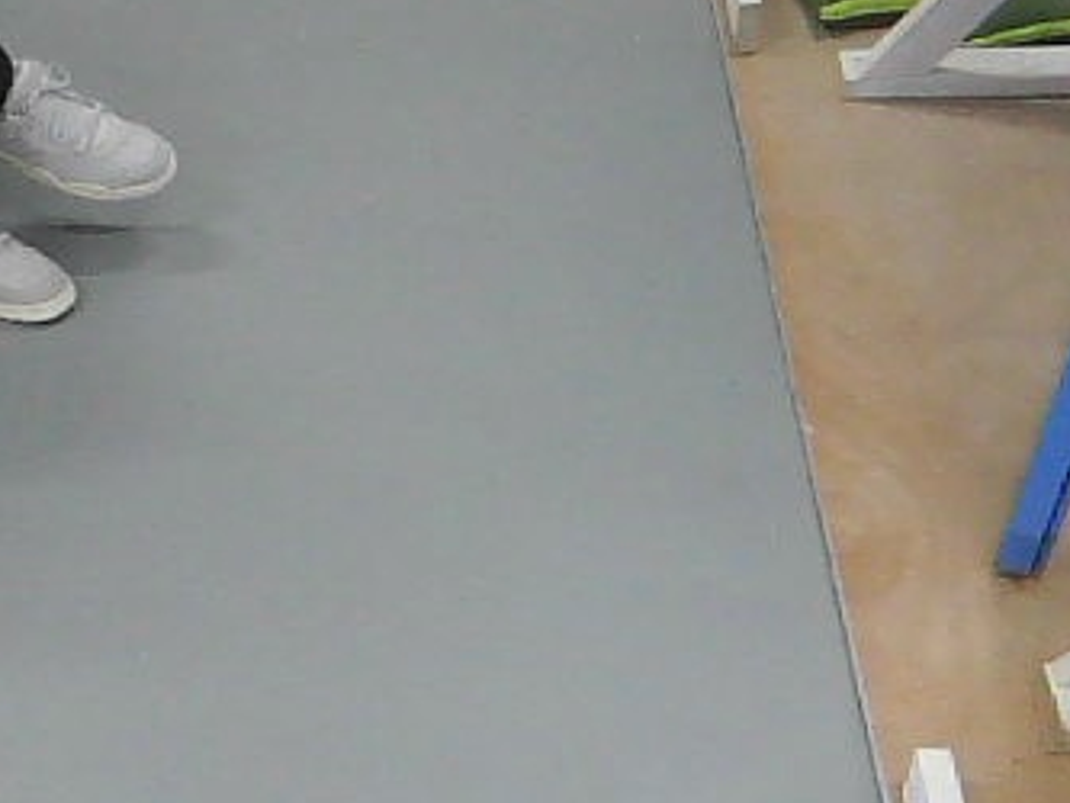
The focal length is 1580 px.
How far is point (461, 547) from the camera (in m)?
1.739
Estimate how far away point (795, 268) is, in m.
2.007
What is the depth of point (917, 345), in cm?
191.3
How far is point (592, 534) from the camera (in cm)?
174.1
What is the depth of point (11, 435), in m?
1.871
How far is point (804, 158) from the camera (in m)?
2.171
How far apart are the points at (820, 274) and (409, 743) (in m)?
0.858
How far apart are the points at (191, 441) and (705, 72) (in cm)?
101.7
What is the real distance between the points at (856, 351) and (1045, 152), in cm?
54.7
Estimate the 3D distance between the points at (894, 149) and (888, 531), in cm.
73.6
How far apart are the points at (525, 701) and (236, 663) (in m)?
0.305
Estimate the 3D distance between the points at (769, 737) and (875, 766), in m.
0.105
